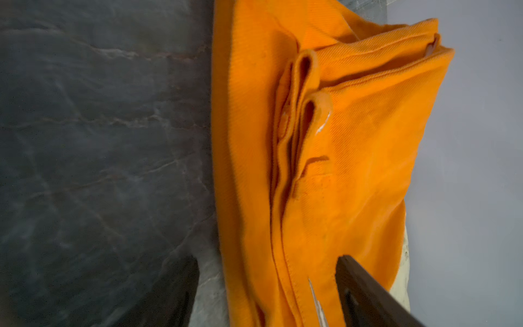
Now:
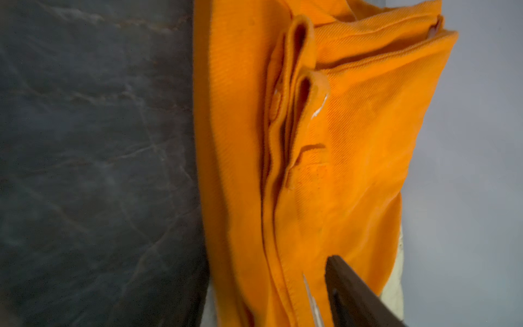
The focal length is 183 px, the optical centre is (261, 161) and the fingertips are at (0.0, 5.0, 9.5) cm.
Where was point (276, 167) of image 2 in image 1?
[284, 179]
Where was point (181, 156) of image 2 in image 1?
[199, 169]
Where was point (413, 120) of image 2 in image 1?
[413, 130]
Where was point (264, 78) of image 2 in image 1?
[273, 100]
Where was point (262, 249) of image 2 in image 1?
[271, 254]
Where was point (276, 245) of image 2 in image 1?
[284, 250]
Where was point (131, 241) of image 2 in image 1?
[156, 245]
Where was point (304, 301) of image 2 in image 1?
[310, 304]
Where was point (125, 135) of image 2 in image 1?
[153, 152]
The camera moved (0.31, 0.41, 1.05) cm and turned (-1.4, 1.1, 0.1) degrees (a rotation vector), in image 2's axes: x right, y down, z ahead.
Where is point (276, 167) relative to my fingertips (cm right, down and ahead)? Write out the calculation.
In image 1: (284, 179)
Lens distortion: small
Corrected for the turn = (284, 179) rotated by (1.4, -1.1, -0.1) degrees = (280, 174)
Shift in y = 174 - 167 = 7 px, too small to triangulate
Estimated depth ~ 9.4 cm
Right of the camera = (x - centre x) * depth / focal length = (276 - 261) * 9.4 / 183 = 0.8 cm
Down from the camera = (y - centre y) * depth / focal length = (167 - 161) * 9.4 / 183 = 0.3 cm
From the fingertips = (right, down, depth) - fingertips = (0.8, 0.3, 9.4) - (0.0, 5.0, 9.5) = (0.8, -4.7, -0.1) cm
Between the fingers? no
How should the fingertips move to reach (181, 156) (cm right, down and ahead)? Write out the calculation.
In image 1: (199, 169)
Lens distortion: small
Corrected for the turn = (199, 169) rotated by (1.4, -1.1, -0.1) degrees = (195, 165)
Shift in x = 195 - 181 = 14 px
Pixels from centre = 195 - 261 = -66 px
Depth = (focal length * move right - pixels from centre * move ahead) / shift = (183 * 0.31 - (-66) * 1.05) / 14 = (56.73 - (-69.3)) / 14 = 126.03 / 14 = 9.0 cm
Right of the camera = (x - centre x) * depth / focal length = (181 - 261) * 9.0 / 183 = -3.9 cm
Down from the camera = (y - centre y) * depth / focal length = (156 - 161) * 9.0 / 183 = -0.2 cm
From the fingertips = (right, down, depth) - fingertips = (-3.9, -0.2, 9.0) - (0.0, 5.0, 9.5) = (-3.9, -5.2, -0.5) cm
Between the fingers? no
